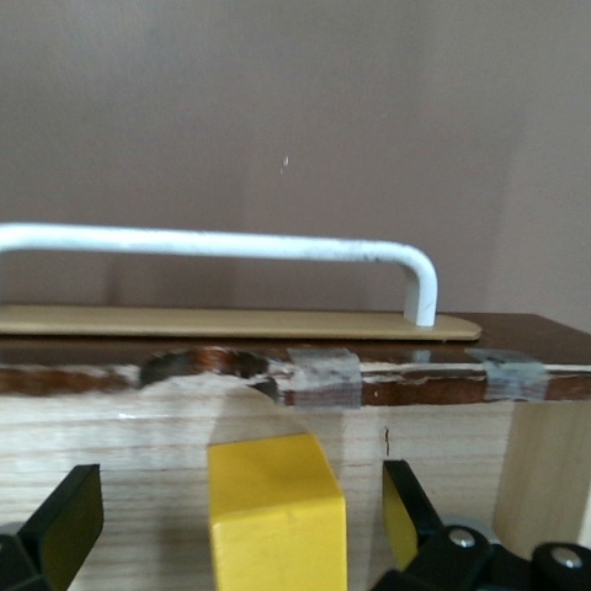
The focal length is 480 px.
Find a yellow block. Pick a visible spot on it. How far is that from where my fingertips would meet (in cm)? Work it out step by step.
Where the fingertips would meet: at (243, 470), depth ≈ 16.4 cm
Yellow block: at (276, 495), depth ≈ 17.5 cm
Ahead = object depth - fingertip depth = 17.5 - 16.4 = 1.1 cm
Right of the fingertips ≈ 1.1 cm
Down from the fingertips ≈ 1.3 cm
Total distance = sqrt(ahead^2 + right^2 + down^2) = sqrt(1.1^2 + 1.1^2 + 1.3^2) = 2.0 cm
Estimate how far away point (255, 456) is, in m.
0.199
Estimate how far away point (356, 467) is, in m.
0.223
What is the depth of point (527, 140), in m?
0.318
